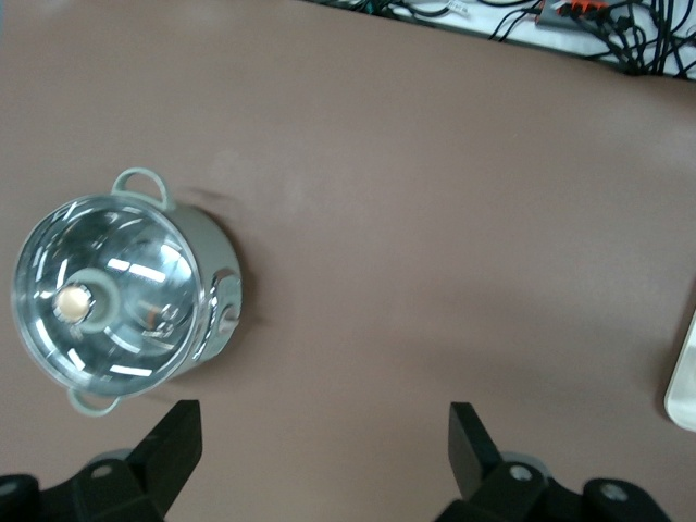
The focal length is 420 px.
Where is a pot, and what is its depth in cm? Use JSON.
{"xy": [150, 294], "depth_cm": 58.2}
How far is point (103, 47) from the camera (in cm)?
62.1
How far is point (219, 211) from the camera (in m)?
0.614
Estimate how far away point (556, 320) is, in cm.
57.1
